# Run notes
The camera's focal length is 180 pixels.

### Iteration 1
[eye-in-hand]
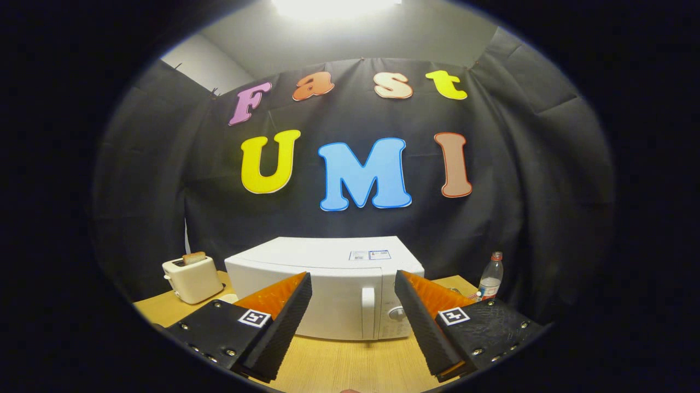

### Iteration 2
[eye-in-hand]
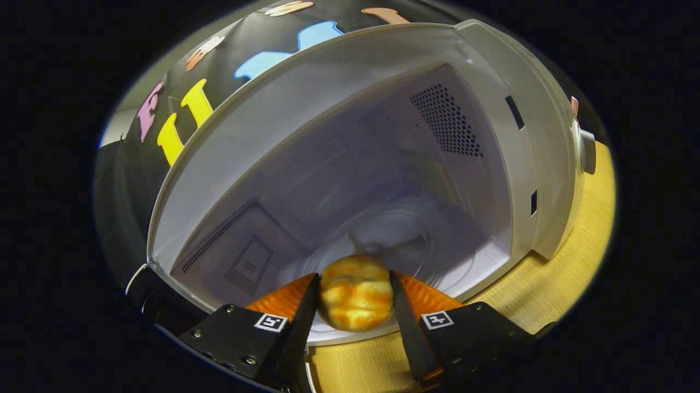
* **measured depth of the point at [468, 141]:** 0.093 metres
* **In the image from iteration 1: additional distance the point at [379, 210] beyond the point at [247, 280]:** 0.379 metres
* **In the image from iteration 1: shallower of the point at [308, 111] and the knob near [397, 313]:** the knob near [397, 313]
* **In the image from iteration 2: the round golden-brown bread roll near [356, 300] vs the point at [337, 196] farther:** the point at [337, 196]
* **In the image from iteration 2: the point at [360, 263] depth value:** 0.139 metres
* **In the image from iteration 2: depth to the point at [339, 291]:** 0.109 metres
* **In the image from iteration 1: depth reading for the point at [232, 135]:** 0.698 metres
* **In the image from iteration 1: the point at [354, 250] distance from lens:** 0.382 metres
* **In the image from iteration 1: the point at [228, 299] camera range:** 0.411 metres
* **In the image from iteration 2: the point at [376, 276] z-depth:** 0.123 metres
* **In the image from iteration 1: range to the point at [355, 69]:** 0.686 metres
